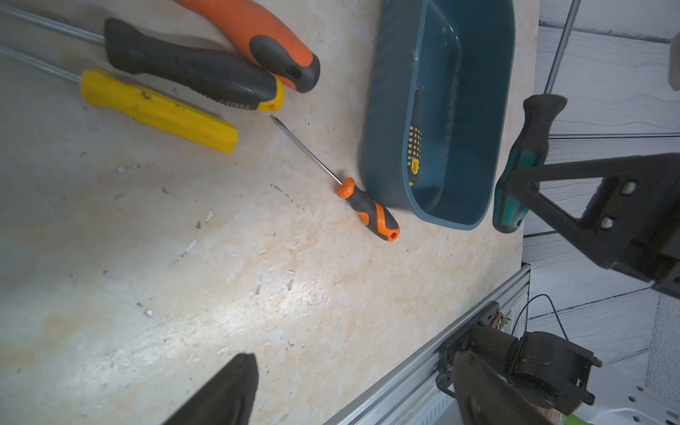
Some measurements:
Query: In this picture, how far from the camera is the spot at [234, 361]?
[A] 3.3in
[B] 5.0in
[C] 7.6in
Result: A
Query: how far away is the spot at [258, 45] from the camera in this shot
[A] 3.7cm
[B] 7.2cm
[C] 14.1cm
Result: C
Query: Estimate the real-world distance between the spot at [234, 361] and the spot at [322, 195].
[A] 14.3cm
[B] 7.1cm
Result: A
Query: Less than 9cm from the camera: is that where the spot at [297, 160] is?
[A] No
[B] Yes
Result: A
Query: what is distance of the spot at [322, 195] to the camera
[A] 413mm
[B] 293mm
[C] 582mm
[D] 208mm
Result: D
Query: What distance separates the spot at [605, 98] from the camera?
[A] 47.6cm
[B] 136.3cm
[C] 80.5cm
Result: A
